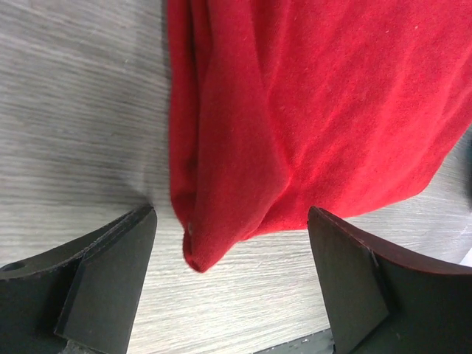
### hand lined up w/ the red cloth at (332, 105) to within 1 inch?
No.

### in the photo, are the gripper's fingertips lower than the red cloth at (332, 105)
Yes.

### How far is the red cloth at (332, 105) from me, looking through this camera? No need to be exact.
6 inches.

